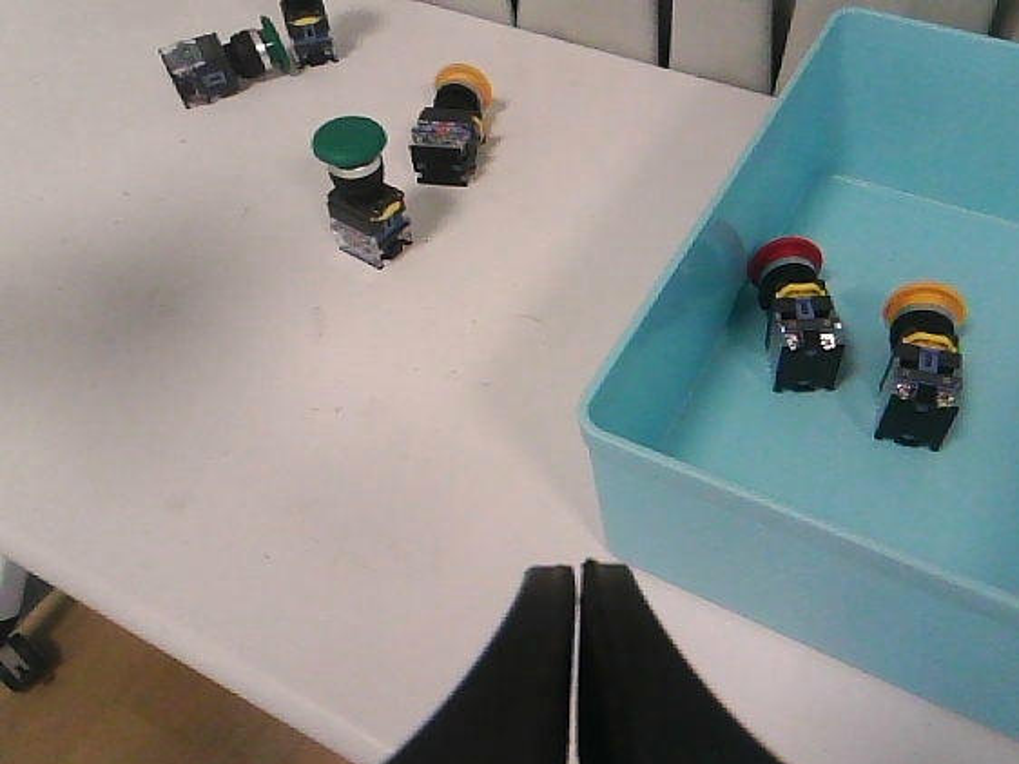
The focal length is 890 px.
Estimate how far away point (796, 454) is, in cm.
43.9
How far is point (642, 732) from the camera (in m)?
0.07
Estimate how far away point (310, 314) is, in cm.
50.3
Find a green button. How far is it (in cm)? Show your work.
Location: (349, 140)
Edges: (312, 142), (385, 142)
Apparent size = 385 − 312 = 73 px
Actual size ≈ 3.8 cm
Distance from the camera = focal length × actual size / apparent size = 890 × 3.8 / 73 = 46.3 cm
